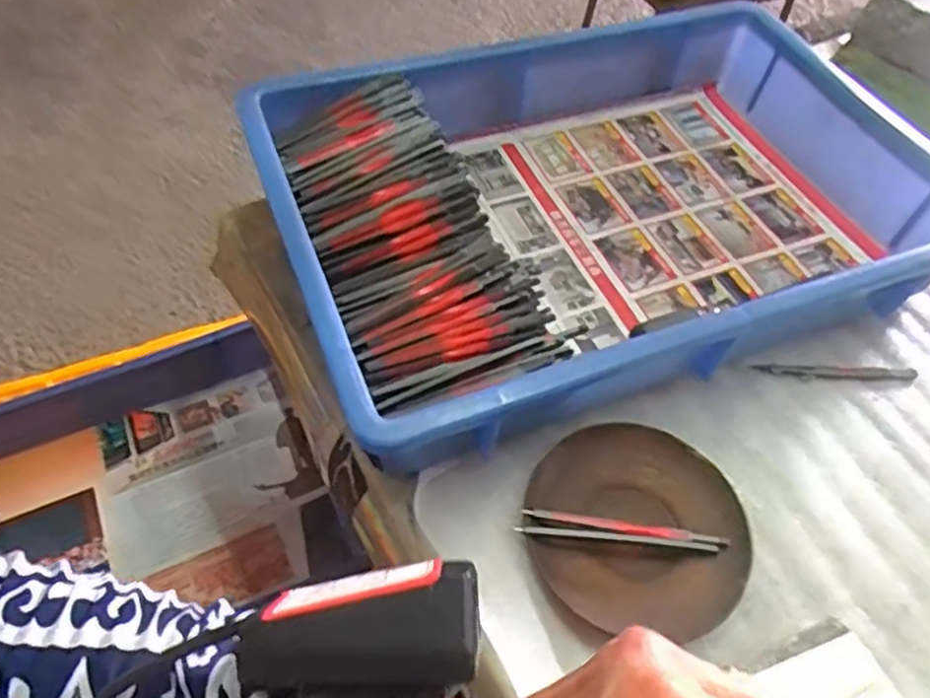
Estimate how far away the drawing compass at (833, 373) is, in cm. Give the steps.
Opposite edges: (751, 369), (918, 375)
Physical span ≈ 10.6 cm
Span in pixels = √((918 − 751)² + (375 − 369)²) = 167 px
Focal length ≈ 690 px
Distance from the camera = focal length × physical span ÷ span in pixels = 690 × 10.6 ÷ 167 = 43.8 cm
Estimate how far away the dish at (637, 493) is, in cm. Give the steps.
Opposite edges: (525, 545), (752, 544)
Physical span ≈ 12.0 cm
Span in pixels = √((752 − 525)² + (545 − 544)²) = 227 px
Distance from the camera = focal length × physical span ÷ span in pixels = 690 × 12.0 ÷ 227 = 36.5 cm
